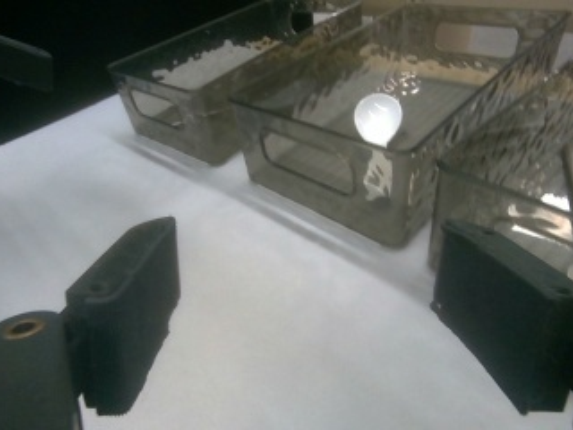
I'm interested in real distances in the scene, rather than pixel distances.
The point at (335, 226) to the point at (455, 137), how far? 3.8 inches
What depth does the camera see the point at (455, 137) at? 9.7 inches
How far into the scene is the point at (353, 373), counting from the camera? 7.8 inches
So how far away from us is the point at (335, 226) in this picture? 11.1 inches
What's the 3D distance the point at (328, 208) to the point at (221, 361)? 5.0 inches
Can you tell how far the point at (59, 190) is from the camera? 14.5 inches
Has the point at (328, 208) got more than 5.2 inches of space between it and the camera? yes
